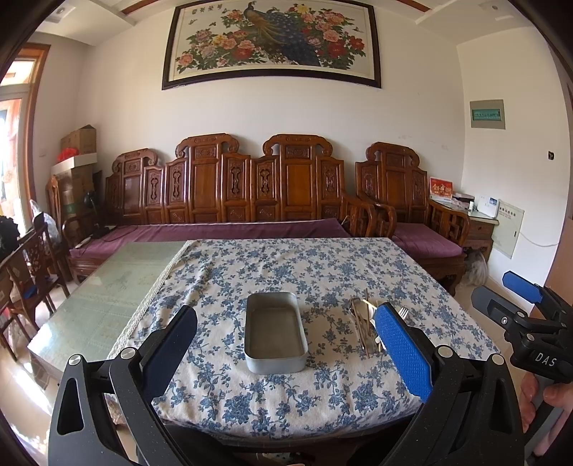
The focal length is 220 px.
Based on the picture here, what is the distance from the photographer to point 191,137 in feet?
4.76

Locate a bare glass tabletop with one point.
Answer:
(107, 290)

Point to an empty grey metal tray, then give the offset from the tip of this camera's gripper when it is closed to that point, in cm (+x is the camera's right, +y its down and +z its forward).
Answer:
[275, 332], offset (-2.6, 17.0, 35.5)

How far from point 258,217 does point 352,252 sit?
35.35 inches

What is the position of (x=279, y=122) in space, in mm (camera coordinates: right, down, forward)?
(-52, -921, 1484)

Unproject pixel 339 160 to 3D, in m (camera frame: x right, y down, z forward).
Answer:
(0.402, -0.636, 1.554)

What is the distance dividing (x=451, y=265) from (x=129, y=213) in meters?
2.51

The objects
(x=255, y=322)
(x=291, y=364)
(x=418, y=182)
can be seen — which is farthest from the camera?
(x=418, y=182)

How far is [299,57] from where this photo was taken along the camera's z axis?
125.1 centimetres

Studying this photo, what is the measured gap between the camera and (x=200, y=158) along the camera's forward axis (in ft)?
4.94

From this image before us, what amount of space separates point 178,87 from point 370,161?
1.68 meters

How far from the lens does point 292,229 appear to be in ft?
4.66

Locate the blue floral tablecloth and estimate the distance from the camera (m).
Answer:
(287, 272), 0.737 m

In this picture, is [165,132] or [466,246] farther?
[165,132]

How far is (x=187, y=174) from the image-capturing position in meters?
1.53

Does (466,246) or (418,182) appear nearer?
(466,246)

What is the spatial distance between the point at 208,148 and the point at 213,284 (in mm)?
1244

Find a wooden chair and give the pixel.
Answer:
(32, 272)

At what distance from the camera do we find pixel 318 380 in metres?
0.36

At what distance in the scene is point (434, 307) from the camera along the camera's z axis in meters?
0.53

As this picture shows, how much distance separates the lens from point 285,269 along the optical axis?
75.9cm
